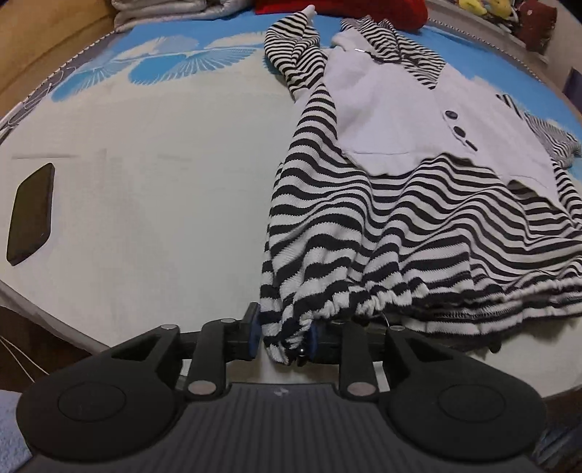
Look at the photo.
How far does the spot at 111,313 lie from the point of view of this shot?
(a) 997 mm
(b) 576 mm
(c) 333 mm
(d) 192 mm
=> d
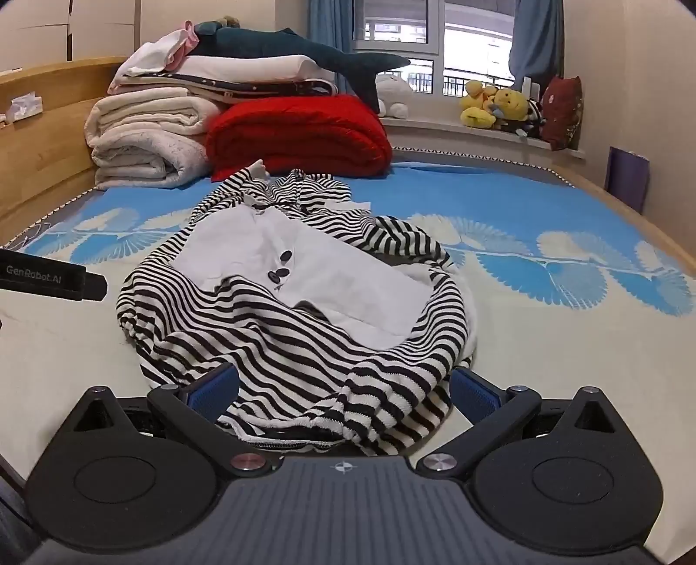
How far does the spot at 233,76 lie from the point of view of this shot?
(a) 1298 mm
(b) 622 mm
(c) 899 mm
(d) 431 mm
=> c
